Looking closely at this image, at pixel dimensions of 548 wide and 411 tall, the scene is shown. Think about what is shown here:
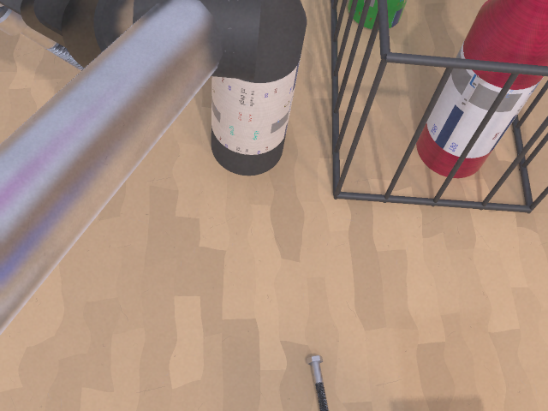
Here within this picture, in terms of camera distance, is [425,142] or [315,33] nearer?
[425,142]

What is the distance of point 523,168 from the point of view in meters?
0.71

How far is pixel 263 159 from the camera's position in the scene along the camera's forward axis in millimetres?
668

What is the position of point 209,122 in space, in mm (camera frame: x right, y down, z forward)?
(-69, -89, 717)

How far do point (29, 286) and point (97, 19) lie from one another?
0.21 metres

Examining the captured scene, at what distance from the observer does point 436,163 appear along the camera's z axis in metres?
0.70

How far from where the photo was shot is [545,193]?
2.173 ft

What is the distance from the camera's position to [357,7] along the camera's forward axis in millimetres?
781

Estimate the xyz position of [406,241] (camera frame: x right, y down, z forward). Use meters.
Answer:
(0.132, 0.035, 0.670)

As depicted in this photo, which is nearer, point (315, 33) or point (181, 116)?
point (181, 116)

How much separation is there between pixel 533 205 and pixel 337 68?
25.1 centimetres

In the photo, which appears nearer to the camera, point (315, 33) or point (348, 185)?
point (348, 185)

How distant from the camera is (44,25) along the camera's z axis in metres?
0.42

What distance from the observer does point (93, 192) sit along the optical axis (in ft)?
0.73

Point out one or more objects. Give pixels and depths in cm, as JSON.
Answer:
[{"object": "bolt", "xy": [318, 380], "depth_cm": 58.6}]

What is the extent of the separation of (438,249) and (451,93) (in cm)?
15.4

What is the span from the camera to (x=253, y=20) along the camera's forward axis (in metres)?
0.30

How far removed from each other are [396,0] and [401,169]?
23.4 cm
